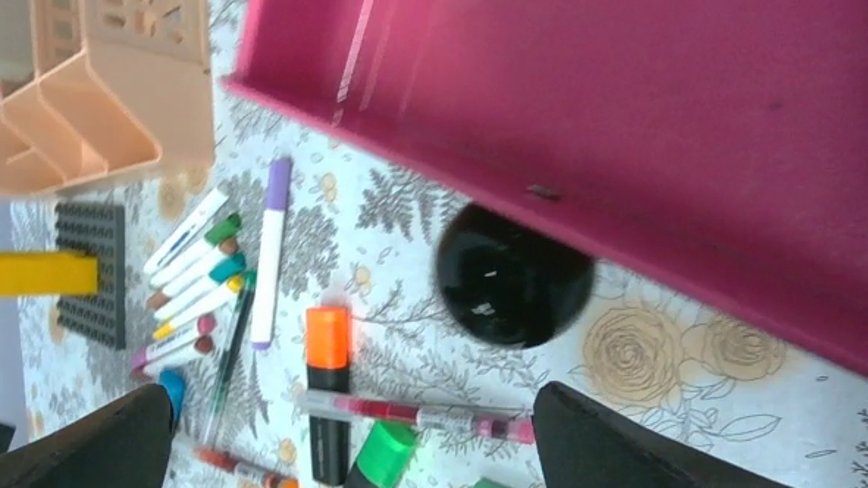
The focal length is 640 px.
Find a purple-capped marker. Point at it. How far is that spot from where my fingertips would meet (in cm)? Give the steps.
Where the fingertips would meet: pixel (352, 394), depth ≈ 14.9 cm
Purple-capped marker: pixel (282, 168), depth ≈ 39.0 cm
Ahead = object depth - fingertip depth = 39.0 - 14.9 = 24.1 cm
Right of the fingertips ≈ -4.4 cm
Down from the fingertips ≈ -10.9 cm
Straight-line distance = sqrt(ahead^2 + right^2 + down^2) = sqrt(24.1^2 + (-4.4)^2 + (-10.9)^2) = 26.8 cm
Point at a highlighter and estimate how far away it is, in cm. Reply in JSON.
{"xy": [389, 441], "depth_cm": 33.2}
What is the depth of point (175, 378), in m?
0.503
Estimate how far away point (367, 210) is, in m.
0.352
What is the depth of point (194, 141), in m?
0.438
